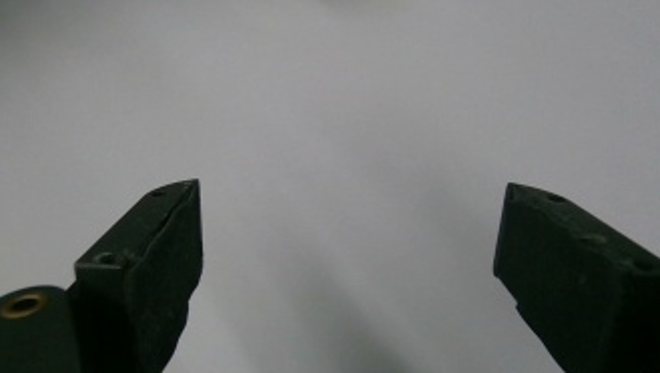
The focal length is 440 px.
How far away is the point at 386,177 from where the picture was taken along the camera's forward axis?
0.627 feet

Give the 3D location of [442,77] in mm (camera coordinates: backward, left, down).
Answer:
(-223, -57, -55)

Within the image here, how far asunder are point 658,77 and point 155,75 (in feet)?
0.84

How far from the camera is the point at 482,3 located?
0.25m

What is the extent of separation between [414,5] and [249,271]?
0.18 meters

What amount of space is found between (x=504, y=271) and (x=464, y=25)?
0.18m

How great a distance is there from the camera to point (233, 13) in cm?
26.9

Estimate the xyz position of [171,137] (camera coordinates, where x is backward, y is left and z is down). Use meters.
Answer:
(-0.215, 0.080, -0.025)

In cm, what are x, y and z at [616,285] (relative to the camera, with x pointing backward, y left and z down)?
(-6.9, -4.4, 1.5)

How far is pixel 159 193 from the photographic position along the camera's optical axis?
91 millimetres

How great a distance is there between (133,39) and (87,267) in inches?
9.46

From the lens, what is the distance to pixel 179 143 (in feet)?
0.70

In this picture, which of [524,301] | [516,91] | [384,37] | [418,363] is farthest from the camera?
[384,37]

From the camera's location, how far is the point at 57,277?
0.17 meters

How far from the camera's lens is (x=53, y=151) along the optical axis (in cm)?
21.5

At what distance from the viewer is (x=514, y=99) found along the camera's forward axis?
21.1 centimetres

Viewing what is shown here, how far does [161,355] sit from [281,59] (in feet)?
0.63

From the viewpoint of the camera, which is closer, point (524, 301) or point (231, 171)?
point (524, 301)

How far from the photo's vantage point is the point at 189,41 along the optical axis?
257 millimetres

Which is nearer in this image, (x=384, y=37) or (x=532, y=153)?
(x=532, y=153)

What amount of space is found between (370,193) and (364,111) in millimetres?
48

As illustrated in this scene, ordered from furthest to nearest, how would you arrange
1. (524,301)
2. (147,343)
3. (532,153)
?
(532,153) → (524,301) → (147,343)

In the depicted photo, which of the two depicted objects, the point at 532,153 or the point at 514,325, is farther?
the point at 532,153
